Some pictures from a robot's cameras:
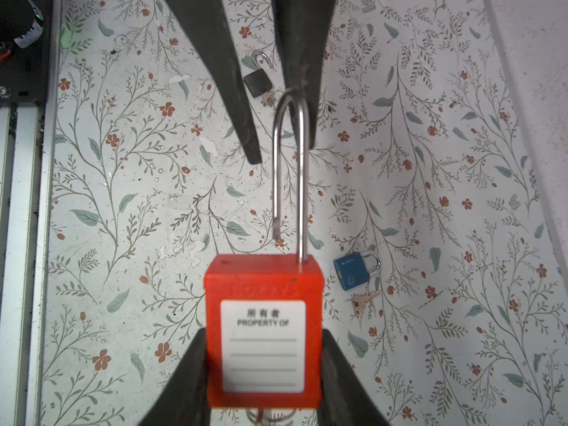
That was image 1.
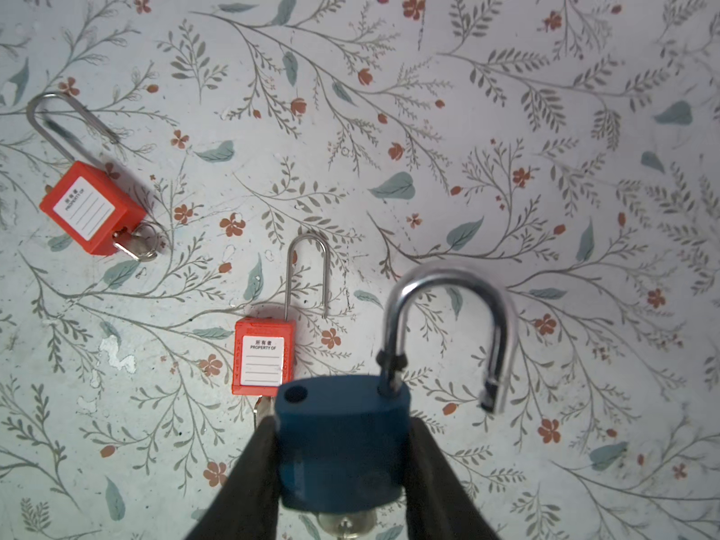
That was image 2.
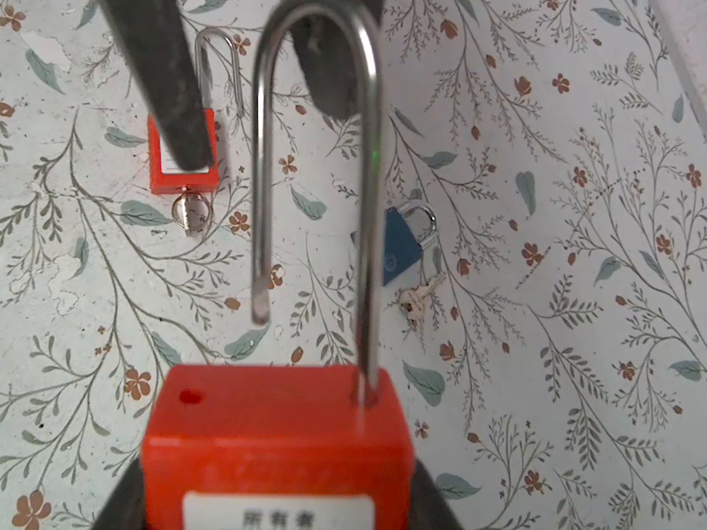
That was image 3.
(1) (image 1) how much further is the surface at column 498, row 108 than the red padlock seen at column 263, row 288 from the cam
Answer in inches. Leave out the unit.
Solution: 14.1
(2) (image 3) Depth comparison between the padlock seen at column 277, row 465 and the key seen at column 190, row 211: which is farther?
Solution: key
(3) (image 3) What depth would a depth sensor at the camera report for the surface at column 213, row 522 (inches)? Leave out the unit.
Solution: 3.0
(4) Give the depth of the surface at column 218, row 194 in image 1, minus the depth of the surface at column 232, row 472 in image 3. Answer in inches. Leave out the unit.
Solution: 9.0
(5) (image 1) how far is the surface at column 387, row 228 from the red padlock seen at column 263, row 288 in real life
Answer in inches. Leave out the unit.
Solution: 12.3
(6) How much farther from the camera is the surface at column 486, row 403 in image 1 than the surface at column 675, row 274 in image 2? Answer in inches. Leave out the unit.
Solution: 3.7
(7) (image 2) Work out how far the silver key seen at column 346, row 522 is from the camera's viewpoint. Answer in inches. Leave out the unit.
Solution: 3.5
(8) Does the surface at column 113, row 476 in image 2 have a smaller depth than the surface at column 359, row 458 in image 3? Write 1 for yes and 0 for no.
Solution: 0
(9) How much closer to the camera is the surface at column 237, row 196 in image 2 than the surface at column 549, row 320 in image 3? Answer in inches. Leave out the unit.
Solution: 8.0
